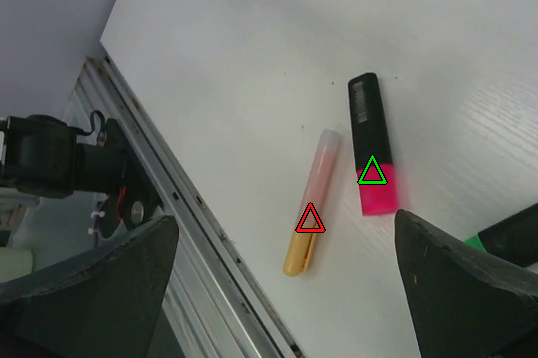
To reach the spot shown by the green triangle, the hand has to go right.
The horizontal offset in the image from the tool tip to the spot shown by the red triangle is 1.5 centimeters to the right.
